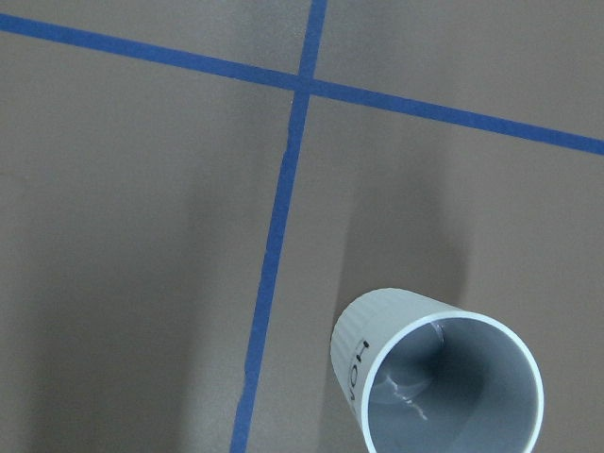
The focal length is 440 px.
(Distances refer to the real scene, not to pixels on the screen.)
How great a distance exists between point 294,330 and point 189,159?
0.418 ft

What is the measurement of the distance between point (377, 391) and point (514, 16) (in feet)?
0.876

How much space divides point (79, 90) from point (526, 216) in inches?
11.78

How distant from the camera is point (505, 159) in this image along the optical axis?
0.970ft

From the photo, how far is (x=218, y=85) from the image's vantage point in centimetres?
27.4

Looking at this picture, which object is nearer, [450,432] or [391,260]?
[450,432]

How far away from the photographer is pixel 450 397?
266 mm

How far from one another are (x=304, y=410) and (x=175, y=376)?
8.5 cm

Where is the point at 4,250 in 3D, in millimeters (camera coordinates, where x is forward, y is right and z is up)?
(260, -178, -15)

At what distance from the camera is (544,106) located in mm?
299

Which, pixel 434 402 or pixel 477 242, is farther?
pixel 477 242

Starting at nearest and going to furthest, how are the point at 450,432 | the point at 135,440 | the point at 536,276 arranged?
the point at 450,432 < the point at 135,440 < the point at 536,276

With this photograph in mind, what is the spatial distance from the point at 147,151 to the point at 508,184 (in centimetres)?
23.7

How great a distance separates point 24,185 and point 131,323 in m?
0.105

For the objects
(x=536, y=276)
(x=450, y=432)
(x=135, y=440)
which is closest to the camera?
(x=450, y=432)

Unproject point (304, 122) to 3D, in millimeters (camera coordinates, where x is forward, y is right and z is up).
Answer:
(280, 1, 66)

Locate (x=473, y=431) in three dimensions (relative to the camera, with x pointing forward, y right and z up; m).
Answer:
(0.238, 0.093, -0.113)

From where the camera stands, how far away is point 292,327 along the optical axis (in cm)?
27.9

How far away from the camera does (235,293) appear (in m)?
0.275

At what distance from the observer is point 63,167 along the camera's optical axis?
0.263m

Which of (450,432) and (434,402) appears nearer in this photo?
(450,432)

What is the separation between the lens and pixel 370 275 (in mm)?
285

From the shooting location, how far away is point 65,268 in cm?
26.4
